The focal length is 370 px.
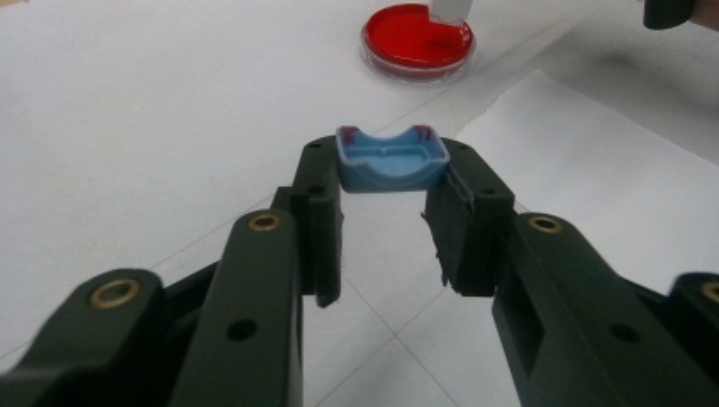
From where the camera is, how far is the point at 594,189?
7.72 inches

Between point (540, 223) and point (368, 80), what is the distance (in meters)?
0.19

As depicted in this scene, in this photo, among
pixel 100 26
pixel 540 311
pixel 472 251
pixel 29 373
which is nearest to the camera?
pixel 29 373

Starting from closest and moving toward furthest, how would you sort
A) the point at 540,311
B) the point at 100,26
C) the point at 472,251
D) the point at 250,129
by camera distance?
the point at 540,311
the point at 472,251
the point at 250,129
the point at 100,26

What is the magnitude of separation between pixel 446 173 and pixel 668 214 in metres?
0.16

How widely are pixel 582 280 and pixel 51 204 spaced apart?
0.745 feet

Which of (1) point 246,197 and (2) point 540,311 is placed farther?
(1) point 246,197

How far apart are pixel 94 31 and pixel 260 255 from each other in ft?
1.00

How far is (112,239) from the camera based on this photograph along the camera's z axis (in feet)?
0.56

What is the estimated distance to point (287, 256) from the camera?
6.9cm

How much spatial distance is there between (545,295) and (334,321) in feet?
0.34

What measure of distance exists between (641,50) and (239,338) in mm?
345

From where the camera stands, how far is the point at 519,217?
8.3 cm

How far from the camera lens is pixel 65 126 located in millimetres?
215

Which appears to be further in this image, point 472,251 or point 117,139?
point 117,139

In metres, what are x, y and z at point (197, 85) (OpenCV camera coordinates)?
(-0.105, -0.077, 0.239)

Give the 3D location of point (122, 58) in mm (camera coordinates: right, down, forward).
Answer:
(-164, -101, 255)

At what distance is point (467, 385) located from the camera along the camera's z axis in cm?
13.9

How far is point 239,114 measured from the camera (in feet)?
0.74

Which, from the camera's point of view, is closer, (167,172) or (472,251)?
(472,251)

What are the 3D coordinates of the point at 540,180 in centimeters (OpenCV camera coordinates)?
(9.9, -1.2, 19.9)

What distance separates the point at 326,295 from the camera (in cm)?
8.9

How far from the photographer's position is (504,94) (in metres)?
0.24
